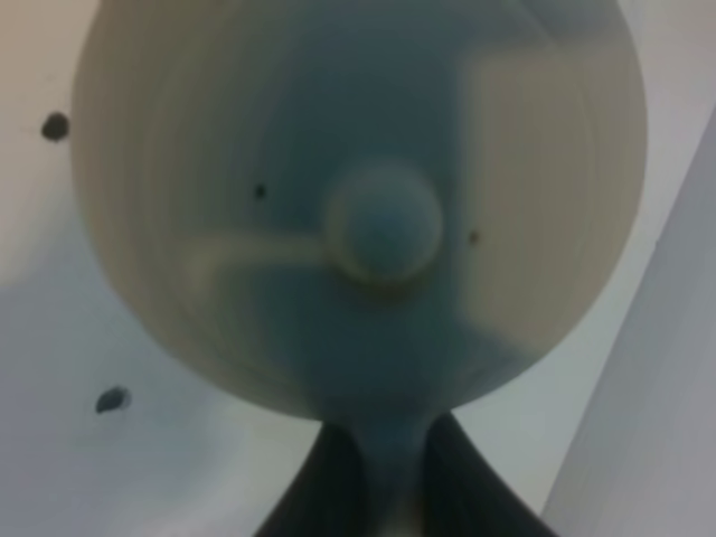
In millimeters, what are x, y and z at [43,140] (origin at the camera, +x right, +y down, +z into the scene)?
(-68, -29, 148)

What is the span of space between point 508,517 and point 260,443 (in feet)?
0.535

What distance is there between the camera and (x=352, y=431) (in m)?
0.109

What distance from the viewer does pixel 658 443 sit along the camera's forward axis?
390 mm

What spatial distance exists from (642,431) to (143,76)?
0.354 metres

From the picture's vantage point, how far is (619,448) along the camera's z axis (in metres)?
0.406

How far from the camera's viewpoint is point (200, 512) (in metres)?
0.233

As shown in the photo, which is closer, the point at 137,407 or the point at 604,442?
the point at 137,407

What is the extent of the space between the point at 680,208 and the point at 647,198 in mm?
37

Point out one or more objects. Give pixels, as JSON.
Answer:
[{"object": "brown teapot", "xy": [225, 168]}]

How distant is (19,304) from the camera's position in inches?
6.37

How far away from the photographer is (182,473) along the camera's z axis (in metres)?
0.220

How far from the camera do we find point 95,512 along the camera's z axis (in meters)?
0.205

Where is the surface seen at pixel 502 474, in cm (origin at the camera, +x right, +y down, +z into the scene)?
(7.8, 10.6, 35.8)

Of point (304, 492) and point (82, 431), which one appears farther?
point (82, 431)

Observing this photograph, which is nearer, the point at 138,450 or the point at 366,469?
the point at 366,469

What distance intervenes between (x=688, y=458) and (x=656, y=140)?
188 millimetres

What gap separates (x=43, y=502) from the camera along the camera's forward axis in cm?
19.2
